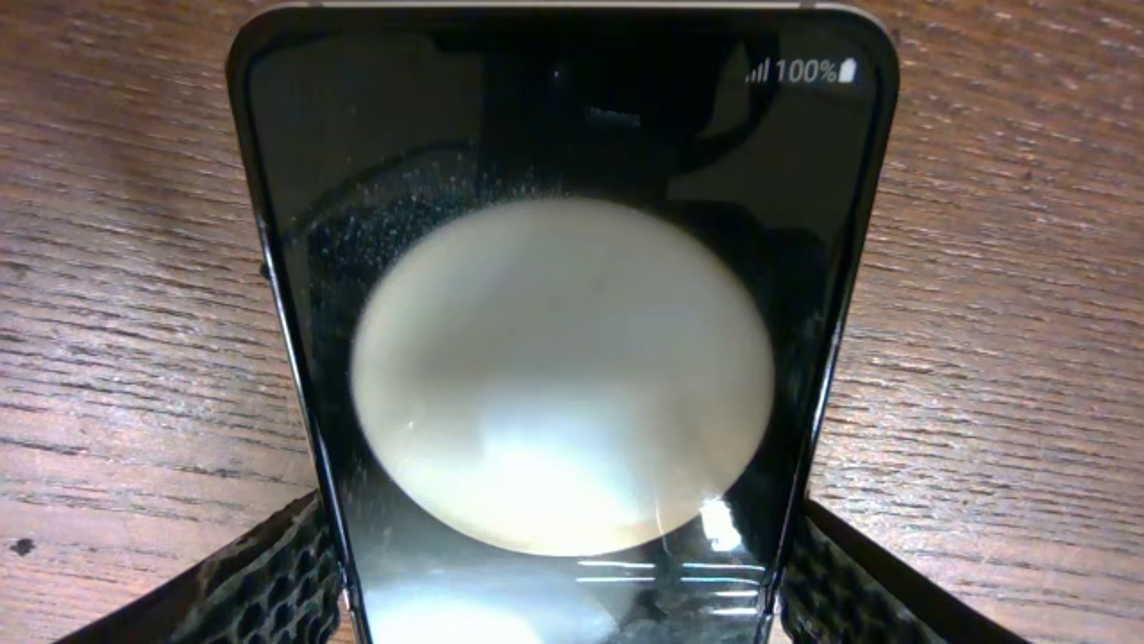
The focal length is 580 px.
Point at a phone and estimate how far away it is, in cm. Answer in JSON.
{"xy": [562, 179], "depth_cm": 6.6}
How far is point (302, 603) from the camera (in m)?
0.079
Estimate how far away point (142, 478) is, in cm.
9.3
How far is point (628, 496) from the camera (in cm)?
8.3
